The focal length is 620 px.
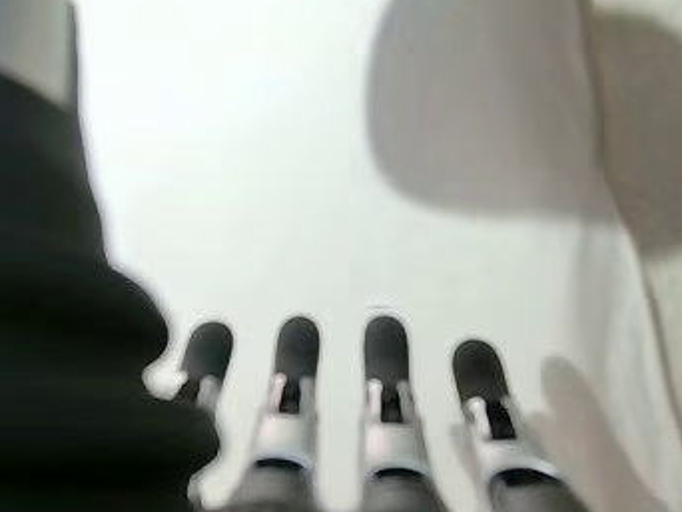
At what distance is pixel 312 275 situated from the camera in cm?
34.1

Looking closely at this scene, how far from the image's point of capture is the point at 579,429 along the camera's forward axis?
11.53 inches

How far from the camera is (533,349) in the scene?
0.972 feet

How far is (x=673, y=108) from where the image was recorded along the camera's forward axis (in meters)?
0.32

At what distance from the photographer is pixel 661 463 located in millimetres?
302

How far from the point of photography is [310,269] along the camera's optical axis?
0.34m

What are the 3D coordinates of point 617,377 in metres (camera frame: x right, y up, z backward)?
(0.126, -0.056, -0.299)

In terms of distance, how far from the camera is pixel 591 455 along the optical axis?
0.962 feet

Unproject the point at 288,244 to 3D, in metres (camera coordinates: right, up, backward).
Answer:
(-0.032, 0.007, -0.354)

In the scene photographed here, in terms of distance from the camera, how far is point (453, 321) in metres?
0.31

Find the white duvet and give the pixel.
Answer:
(310, 56)
